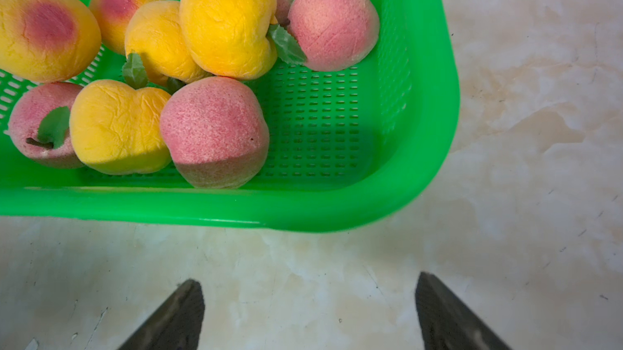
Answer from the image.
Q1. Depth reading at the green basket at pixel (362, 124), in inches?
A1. approximately 9.2in

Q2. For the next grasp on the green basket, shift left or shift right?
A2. right

